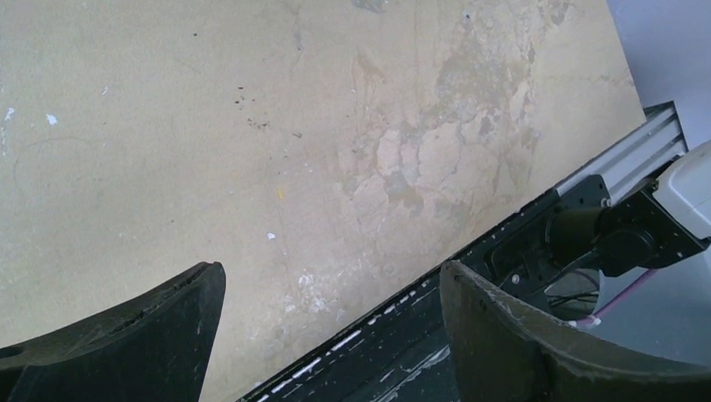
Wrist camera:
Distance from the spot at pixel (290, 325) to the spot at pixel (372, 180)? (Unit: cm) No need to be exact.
14
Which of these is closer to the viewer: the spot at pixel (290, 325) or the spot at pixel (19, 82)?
spot at pixel (19, 82)
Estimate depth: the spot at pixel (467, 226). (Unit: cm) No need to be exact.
43
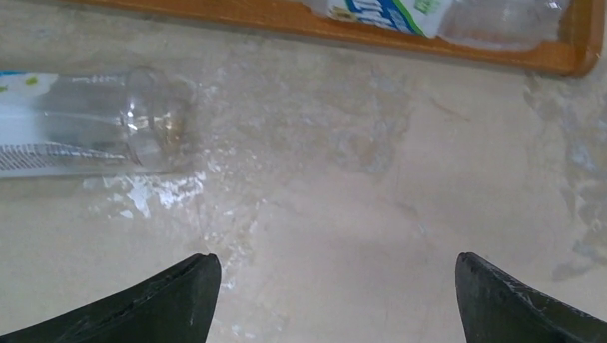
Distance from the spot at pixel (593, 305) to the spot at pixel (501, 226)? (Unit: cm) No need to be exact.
9
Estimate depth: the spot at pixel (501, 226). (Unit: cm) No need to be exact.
30
